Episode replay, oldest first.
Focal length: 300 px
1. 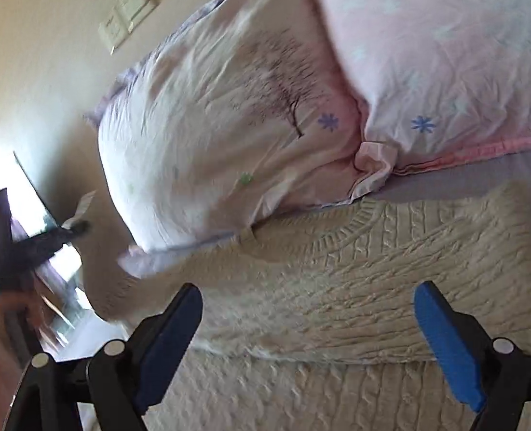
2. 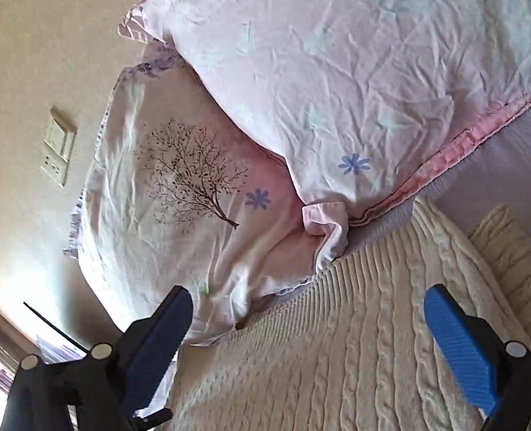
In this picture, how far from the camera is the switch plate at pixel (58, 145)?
508 mm
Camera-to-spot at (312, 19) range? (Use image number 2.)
174 mm
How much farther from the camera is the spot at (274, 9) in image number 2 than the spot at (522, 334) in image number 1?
72 mm
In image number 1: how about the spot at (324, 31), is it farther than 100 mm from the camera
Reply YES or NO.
YES
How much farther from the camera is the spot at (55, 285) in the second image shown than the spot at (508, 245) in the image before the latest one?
713 mm
